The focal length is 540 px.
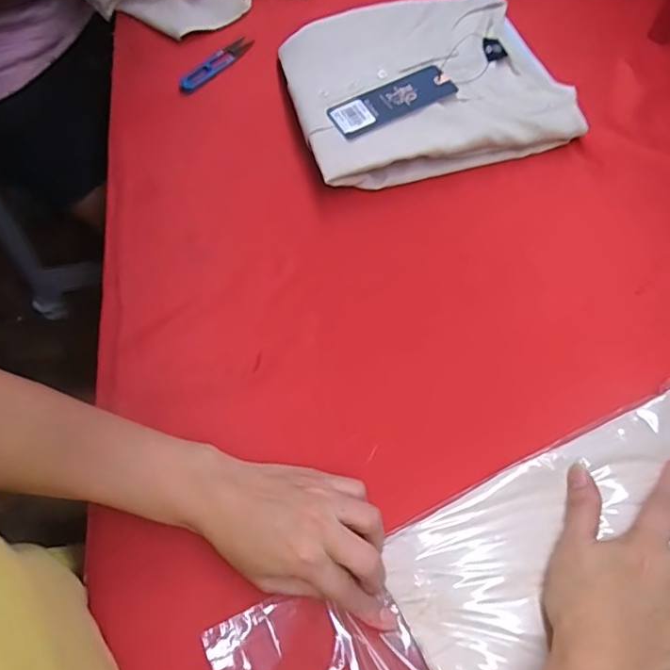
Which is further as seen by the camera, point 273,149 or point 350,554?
point 273,149

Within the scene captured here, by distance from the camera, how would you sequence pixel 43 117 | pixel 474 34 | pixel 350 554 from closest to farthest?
pixel 350 554
pixel 474 34
pixel 43 117

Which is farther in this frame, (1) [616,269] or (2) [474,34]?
(2) [474,34]

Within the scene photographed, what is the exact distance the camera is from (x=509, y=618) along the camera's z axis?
0.356 m

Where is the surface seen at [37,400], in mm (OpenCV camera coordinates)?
(-194, 42, 344)

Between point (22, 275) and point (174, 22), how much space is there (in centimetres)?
87.3

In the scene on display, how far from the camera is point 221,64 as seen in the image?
1.891 ft

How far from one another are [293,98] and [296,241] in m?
0.152

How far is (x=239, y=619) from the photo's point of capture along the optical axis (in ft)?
1.083

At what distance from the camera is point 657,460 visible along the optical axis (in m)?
0.392

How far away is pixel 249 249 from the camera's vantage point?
18.70 inches

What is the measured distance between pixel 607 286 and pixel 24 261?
1.218 metres

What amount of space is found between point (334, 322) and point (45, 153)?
0.660 m

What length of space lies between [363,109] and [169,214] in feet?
0.672

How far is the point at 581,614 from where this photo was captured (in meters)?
0.328

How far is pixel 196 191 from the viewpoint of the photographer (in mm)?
501

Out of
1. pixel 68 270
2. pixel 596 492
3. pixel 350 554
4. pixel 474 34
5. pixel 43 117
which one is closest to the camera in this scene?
pixel 350 554

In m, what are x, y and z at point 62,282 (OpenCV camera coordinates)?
(-0.656, -0.128, 1.260)

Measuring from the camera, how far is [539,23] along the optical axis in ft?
1.892

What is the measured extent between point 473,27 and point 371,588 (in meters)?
0.537

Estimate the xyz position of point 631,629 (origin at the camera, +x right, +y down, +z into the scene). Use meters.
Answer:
(0.165, 0.163, 0.318)

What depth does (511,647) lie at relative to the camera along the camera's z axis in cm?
35.1

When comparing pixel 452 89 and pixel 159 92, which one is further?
pixel 159 92
